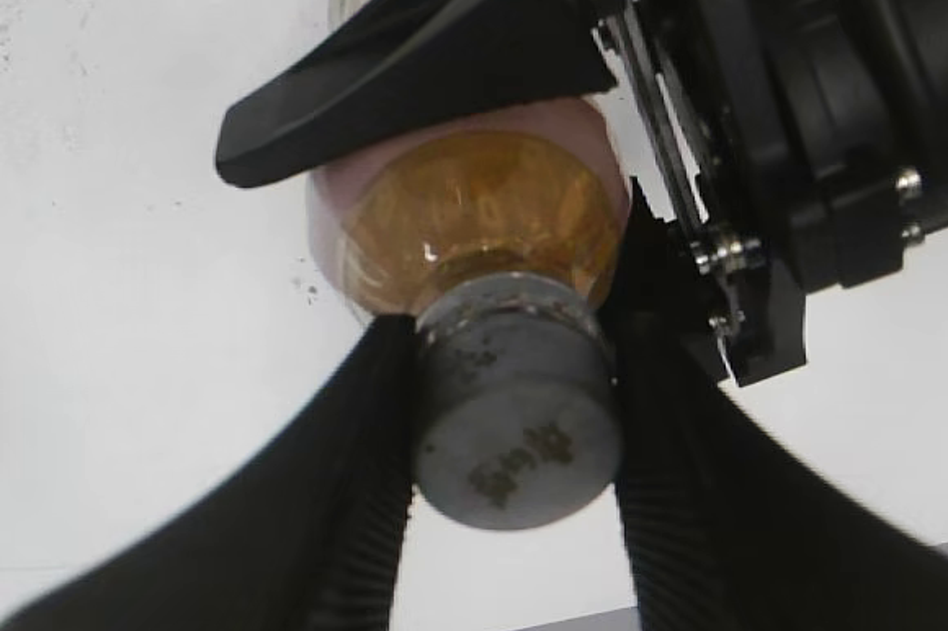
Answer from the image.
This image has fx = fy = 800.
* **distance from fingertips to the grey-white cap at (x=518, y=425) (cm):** 2
